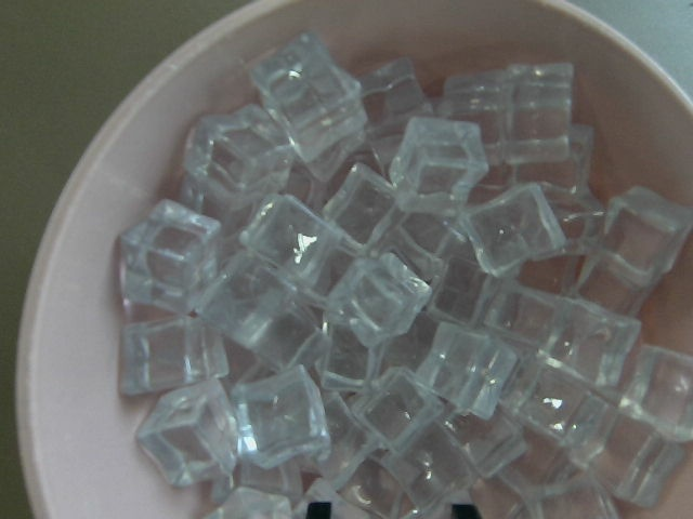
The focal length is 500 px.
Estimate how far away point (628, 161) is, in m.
0.164
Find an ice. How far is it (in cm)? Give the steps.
Pixel: (188, 435)
Endpoints: (176, 390), (200, 481)
Size in the image = √((200 − 176)² + (481 − 390)²) = 94 px
Physical size ≈ 2.9 cm
Depth = focal length × physical size ÷ size in the image = 500 × 2.9 ÷ 94 = 15.4 cm
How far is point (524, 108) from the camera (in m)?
0.157
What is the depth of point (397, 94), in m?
0.162
